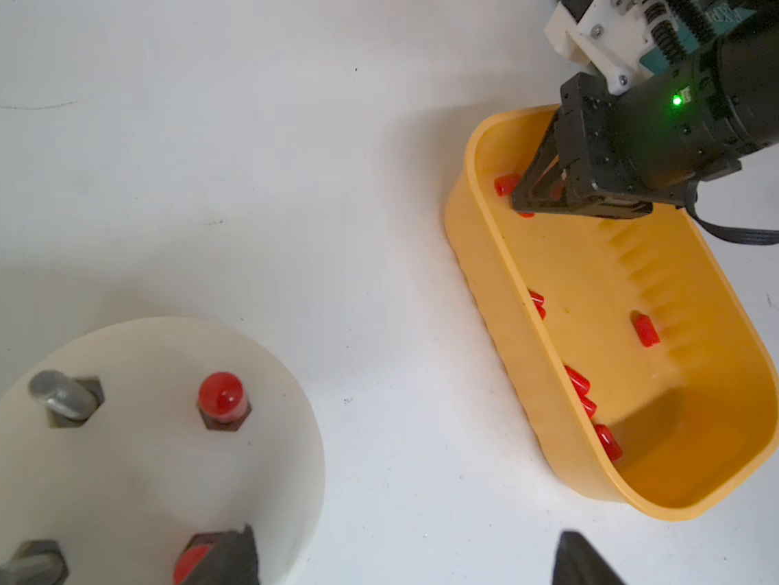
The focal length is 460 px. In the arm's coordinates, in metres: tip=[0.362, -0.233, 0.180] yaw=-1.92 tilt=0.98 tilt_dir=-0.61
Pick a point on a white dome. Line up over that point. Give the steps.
White dome: pixel (127, 455)
Going straight down, the gripper lands at: (291, 544)
Gap right in the picture ≈ -0.064 m
Gap up in the picture ≈ 0.023 m
Picture right, in the arm's axes = (cos(yaw), sin(yaw)) = (cos(-1.92), sin(-1.92)) = (-0.342, -0.940)
Picture up, in the arm's axes = (-sin(yaw), cos(yaw)) = (0.940, -0.342)
Move = gap right · picture right + gap up · picture up = -0.064 · (-0.342, -0.940) + 0.023 · (0.940, -0.342) = (0.044, 0.052) m
Goal = tip + move = (0.362, -0.233) + (0.044, 0.052) = (0.406, -0.181) m
Length of the move = √(0.044² + 0.052²) = 0.068 m
Lined up to begin with (within 0.02 m)? 0.068 ≥ 0.02, so no
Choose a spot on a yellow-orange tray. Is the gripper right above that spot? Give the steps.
Yellow-orange tray: pixel (675, 455)
Going straight down, the gripper lands at: (291, 544)
Gap right in the picture ≈ 0.250 m
Gap up in the picture ≈ 0.048 m
Picture right, in the arm's axes = (cos(yaw), sin(yaw)) = (cos(-1.92), sin(-1.92)) = (-0.342, -0.940)
Picture up, in the arm's axes = (-sin(yaw), cos(yaw)) = (0.940, -0.342)
Move = gap right · picture right + gap up · picture up = 0.250 · (-0.342, -0.940) + 0.048 · (0.940, -0.342) = (-0.040, -0.251) m
Goal = tip + move = (0.362, -0.233) + (-0.040, -0.251) = (0.322, -0.484) m
Length of the move = √((-0.040)² + (-0.251)²) = 0.254 m
Lined up (within 0.02 m)? 0.254 ≥ 0.02, so no
